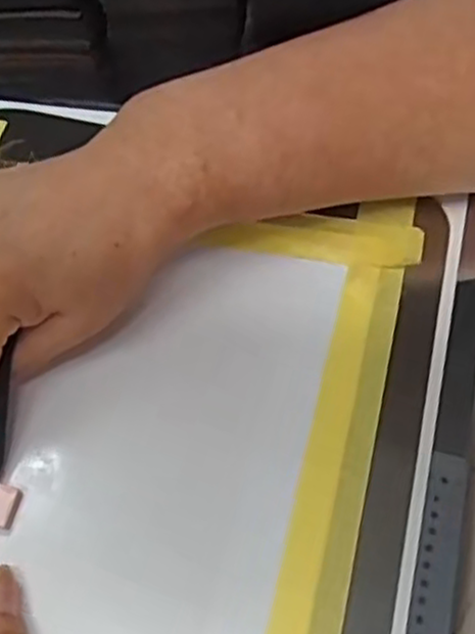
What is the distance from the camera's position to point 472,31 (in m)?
0.285

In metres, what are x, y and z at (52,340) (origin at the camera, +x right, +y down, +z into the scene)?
(-0.072, 0.009, 0.298)

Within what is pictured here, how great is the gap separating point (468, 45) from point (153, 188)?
0.424ft

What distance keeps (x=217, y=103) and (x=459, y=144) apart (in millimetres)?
97

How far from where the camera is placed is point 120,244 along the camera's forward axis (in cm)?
28.3

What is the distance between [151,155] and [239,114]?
0.121 feet

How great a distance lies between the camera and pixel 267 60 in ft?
0.977

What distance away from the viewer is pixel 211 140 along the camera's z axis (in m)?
0.288

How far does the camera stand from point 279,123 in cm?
28.8

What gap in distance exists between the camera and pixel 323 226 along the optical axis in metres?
0.345

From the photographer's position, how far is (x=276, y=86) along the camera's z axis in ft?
0.951

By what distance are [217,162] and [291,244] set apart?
0.068 metres

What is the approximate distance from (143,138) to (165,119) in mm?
12

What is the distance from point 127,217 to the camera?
28.4cm

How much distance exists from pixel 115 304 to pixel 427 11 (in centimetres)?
16.5

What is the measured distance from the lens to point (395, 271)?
33.0 centimetres

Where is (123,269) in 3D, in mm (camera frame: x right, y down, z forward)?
(-44, -18, 289)

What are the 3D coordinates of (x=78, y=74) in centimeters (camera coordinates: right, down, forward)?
(-8.9, -13.5, 41.8)
